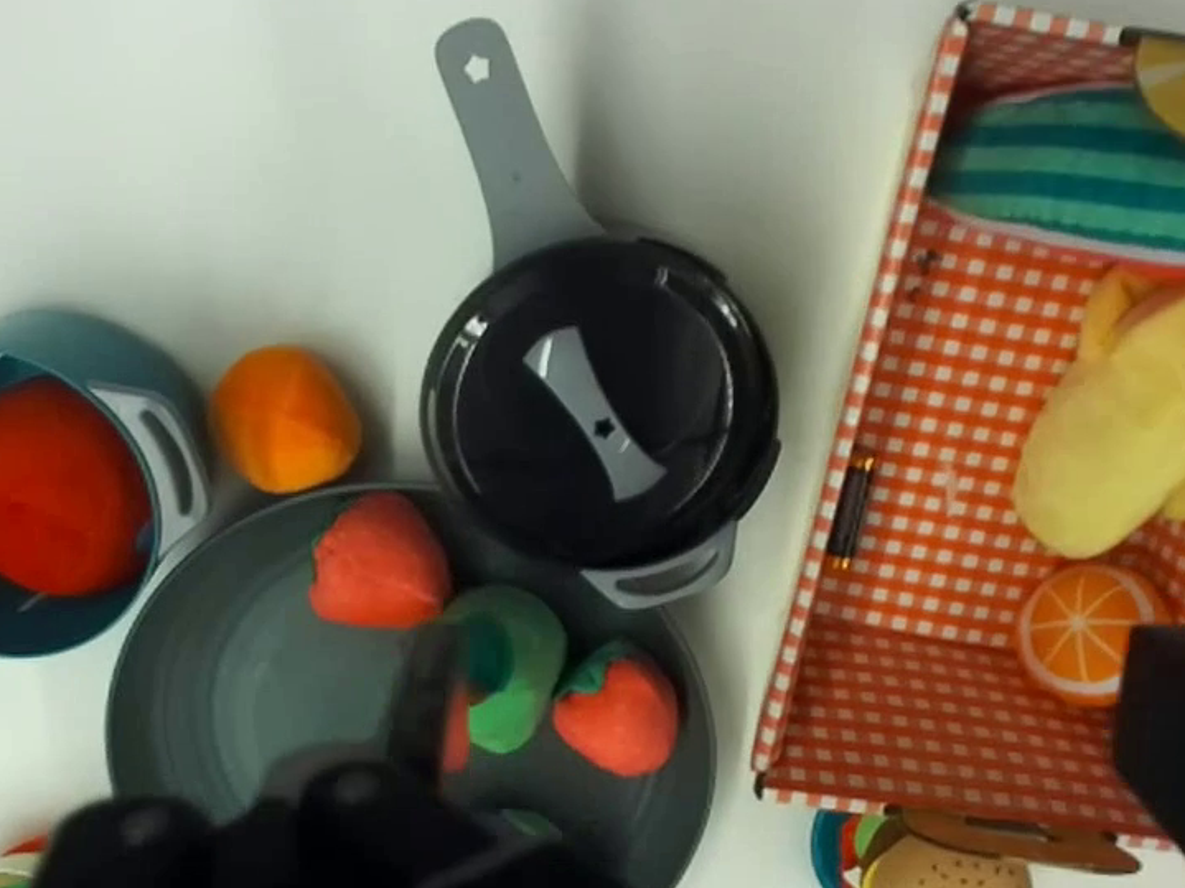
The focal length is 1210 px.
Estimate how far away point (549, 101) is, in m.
0.44
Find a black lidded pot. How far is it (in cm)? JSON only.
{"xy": [599, 409], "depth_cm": 37.7}
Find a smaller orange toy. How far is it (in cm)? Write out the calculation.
Location: (285, 419)
Opposite edges: (264, 349), (306, 489)
Size in the image = √((306 − 264)² + (489 − 349)²) = 146 px
Physical size ≈ 5.4 cm
Distance = focal length × physical size ÷ size in the image = 1210 × 5.4 ÷ 146 = 44.8 cm
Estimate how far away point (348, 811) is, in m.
0.11
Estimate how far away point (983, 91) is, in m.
0.41
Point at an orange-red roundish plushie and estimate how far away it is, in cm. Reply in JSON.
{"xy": [50, 488], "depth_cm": 41.5}
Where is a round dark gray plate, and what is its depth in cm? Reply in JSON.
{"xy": [220, 661], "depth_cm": 50.6}
